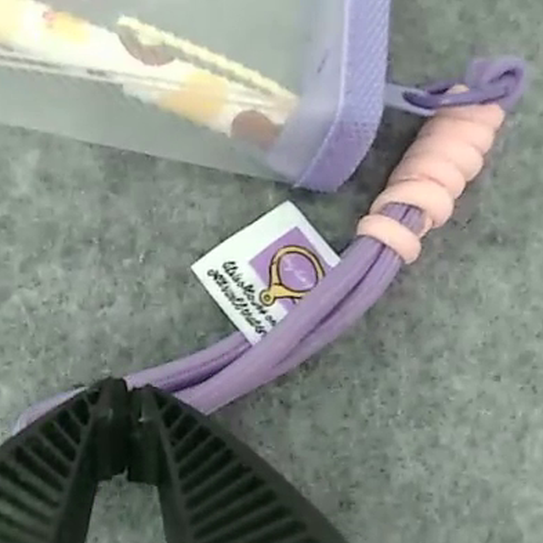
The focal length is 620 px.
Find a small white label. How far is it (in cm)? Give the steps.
Position in the image: (267, 270)
Edge pixels: (219, 307), (313, 227)
Apparent size = √((313 - 219)² + (307 - 227)²) = 123 px
Physical size ≈ 2.9 cm
Depth = focal length × physical size / apparent size = 620 × 2.9 / 123 = 14.6 cm
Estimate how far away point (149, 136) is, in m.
0.14
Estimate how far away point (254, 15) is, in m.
0.15
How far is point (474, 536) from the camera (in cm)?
14.6
